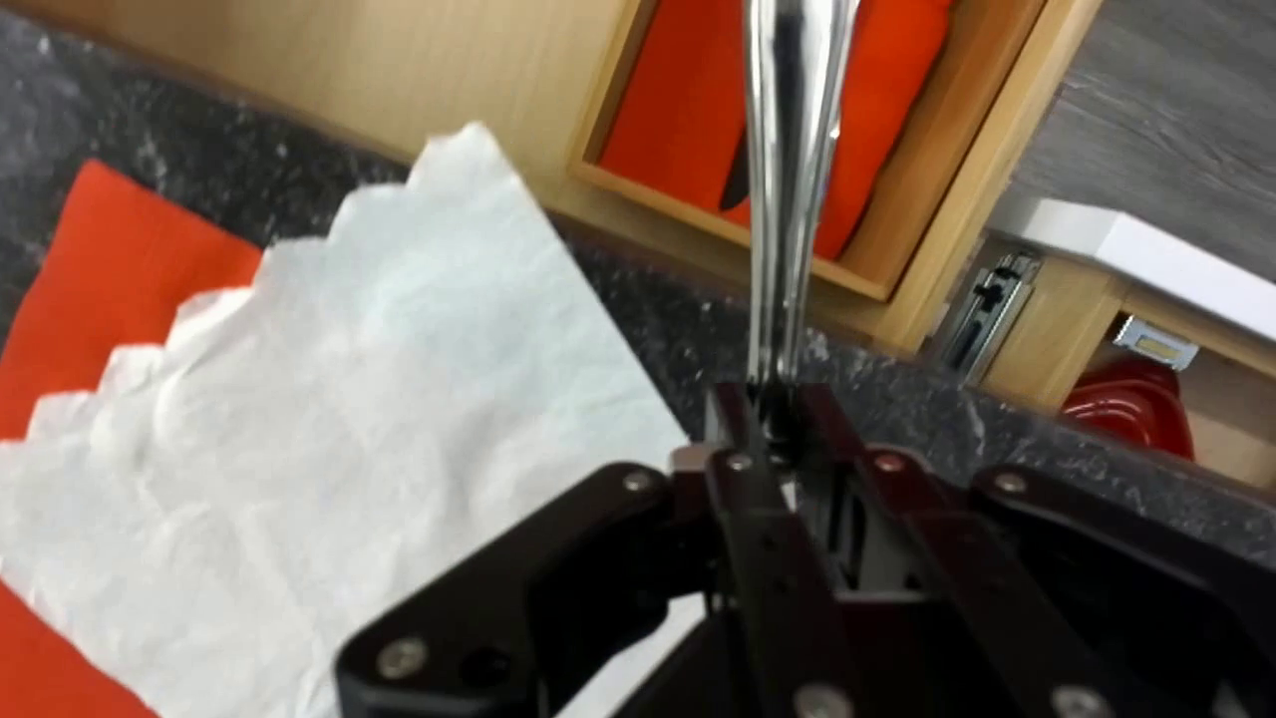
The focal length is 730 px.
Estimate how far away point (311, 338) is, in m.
0.210
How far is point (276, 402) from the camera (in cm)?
21.5
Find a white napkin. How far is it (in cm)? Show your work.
Pixel: (374, 402)
Edges: (70, 638), (589, 289)
Apparent size = √((589 − 70)² + (638 − 289)²) = 625 px
Physical size ≈ 19.8 cm
Distance = focal length × physical size / apparent size = 730 × 19.8 / 625 = 23.1 cm
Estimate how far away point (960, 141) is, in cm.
31.0
